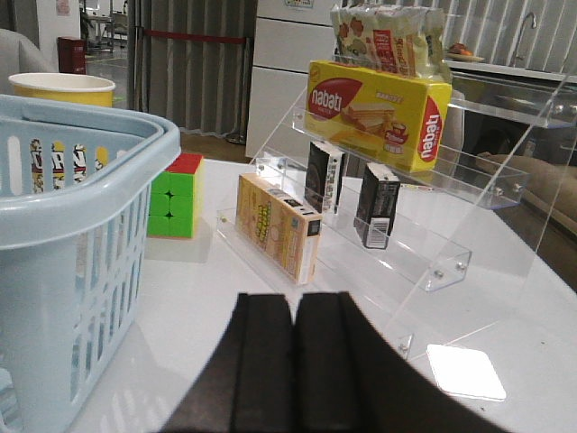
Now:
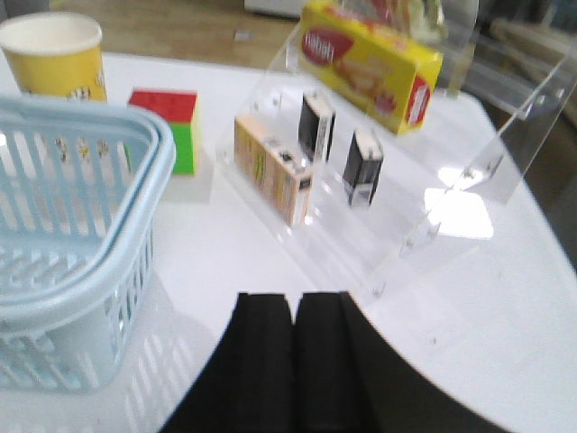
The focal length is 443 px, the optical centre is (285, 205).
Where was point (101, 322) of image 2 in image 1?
[67, 304]
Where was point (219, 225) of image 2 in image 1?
[216, 280]
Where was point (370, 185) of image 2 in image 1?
[386, 219]
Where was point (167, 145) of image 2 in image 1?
[171, 134]
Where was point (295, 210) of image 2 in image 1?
[302, 261]
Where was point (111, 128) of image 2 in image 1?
[111, 133]
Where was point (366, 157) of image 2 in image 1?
[382, 179]
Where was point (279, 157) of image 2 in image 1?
[285, 202]
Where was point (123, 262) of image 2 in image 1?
[109, 195]
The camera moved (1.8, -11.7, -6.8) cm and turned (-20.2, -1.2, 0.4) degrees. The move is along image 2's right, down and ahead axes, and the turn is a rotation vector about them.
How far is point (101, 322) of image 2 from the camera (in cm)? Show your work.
In image 1: (67, 304)
Lens distortion: small
Without the rotation = (67, 304) rotated by (20.2, 1.2, -0.4) degrees = (82, 147)
Shift in y = 147 - 322 = -175 px
Pixels from centre = 147 - 205 = -58 px
Depth = (focal length · move down - pixels from centre · move ahead) / shift = (443 · (-11.7) - (-58) · (-6.8)) / (-175) = (-5183.1 - 394.4) / (-175) = -5577.5 / (-175) = 31.9 cm
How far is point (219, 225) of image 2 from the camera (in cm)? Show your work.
In image 1: (216, 280)
Lens distortion: small
Without the rotation = (216, 280) rotated by (20.2, 1.2, -0.4) degrees = (225, 123)
Shift in y = 123 - 225 = -102 px
Pixels from centre = 123 - 205 = -82 px
Depth = (focal length · move down - pixels from centre · move ahead) / shift = (443 · (-11.7) - (-82) · (-6.8)) / (-102) = (-5183.1 - 557.6) / (-102) = -5740.7 / (-102) = 56.3 cm
